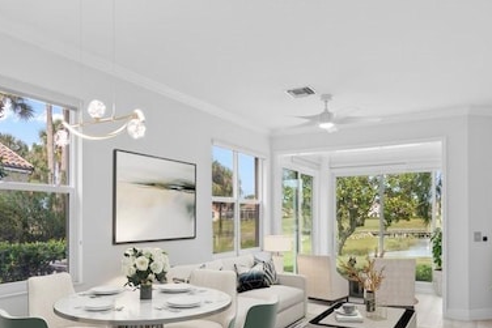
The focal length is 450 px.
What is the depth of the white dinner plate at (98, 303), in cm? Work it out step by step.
Edges: (84, 305), (113, 303)
Physical size: about 17.7 cm
Size in pixels = sqrt((113 - 84)^2 + (305 - 303)^2) = 29 px
Distance from the camera = focal length * physical size / size in pixels = 450 * 17.7 / 29 = 274.7 cm
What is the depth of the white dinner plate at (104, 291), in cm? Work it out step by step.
Edges: (90, 291), (122, 289)
Physical size: about 22.5 cm
Size in pixels = sqrt((122 - 90)^2 + (291 - 289)^2) = 32 px
Distance from the camera = focal length * physical size / size in pixels = 450 * 22.5 / 32 = 316.4 cm
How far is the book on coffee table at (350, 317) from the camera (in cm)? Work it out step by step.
Edges: (334, 316), (363, 317)
Physical size: about 25.9 cm
Size in pixels = sqrt((363 - 334)^2 + (317 - 316)^2) = 29 px
Distance from the camera = focal length * physical size / size in pixels = 450 * 25.9 / 29 = 401.9 cm
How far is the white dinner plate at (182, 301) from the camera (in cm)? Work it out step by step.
Edges: (167, 302), (201, 302)
Physical size: about 20.7 cm
Size in pixels = 201 - 167 = 34 px
Distance from the camera = focal length * physical size / size in pixels = 450 * 20.7 / 34 = 274.0 cm
